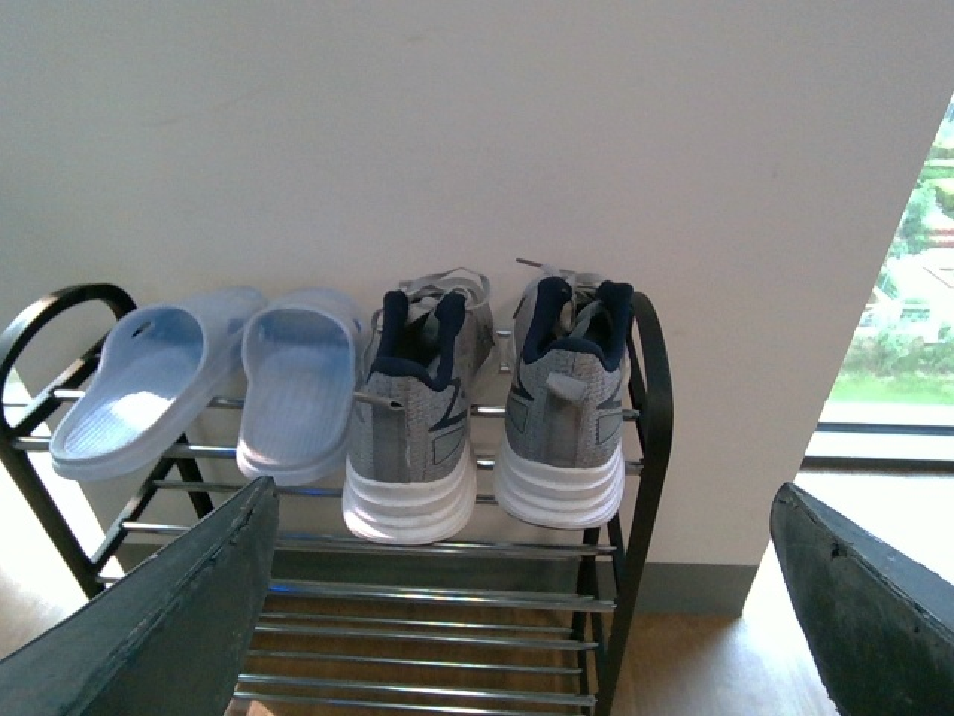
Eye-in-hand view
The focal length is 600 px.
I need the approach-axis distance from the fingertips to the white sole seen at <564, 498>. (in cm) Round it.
about 17 cm
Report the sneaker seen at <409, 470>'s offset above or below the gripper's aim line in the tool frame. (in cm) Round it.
down by 13 cm
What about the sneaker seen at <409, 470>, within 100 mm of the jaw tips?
no
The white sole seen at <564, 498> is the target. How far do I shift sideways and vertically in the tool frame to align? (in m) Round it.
right by 0.04 m and down by 0.16 m
